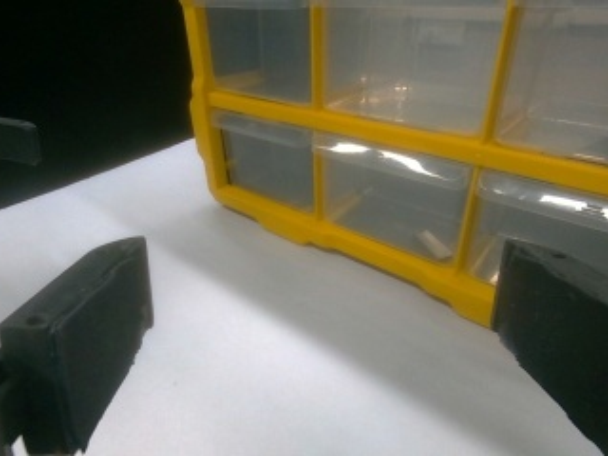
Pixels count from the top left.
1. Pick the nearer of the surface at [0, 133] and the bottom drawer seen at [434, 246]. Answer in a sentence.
The surface at [0, 133] is in front.
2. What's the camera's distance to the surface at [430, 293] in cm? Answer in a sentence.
I'd estimate 31.4 cm.
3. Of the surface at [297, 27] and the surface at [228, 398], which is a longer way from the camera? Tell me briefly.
Looks like the surface at [297, 27].
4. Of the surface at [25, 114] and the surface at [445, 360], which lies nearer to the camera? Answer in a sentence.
The nearer one is the surface at [445, 360].
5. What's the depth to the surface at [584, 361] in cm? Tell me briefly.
7.4 cm, roughly.
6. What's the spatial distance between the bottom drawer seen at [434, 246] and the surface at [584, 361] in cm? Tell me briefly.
23.0 cm or so.
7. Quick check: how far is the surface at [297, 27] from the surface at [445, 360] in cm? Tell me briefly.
About 24.5 cm apart.
